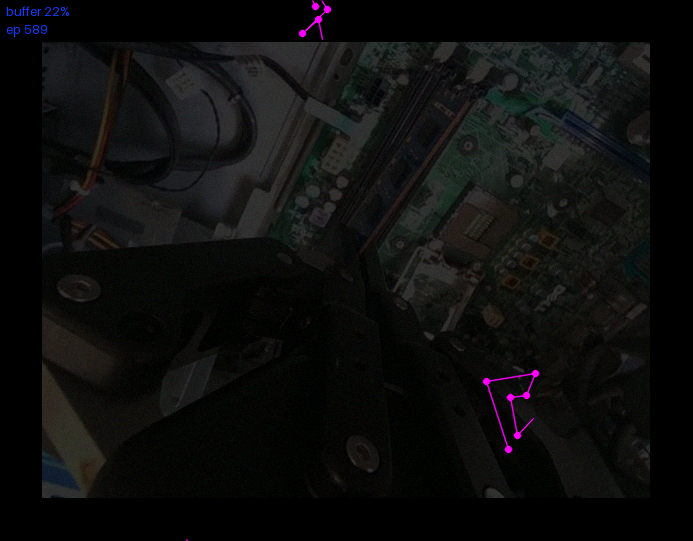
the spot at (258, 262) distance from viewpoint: 102 mm
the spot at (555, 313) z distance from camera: 313 mm
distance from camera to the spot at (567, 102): 233 mm
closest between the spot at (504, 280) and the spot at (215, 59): the spot at (215, 59)
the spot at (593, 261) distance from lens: 289 mm
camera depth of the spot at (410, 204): 264 mm
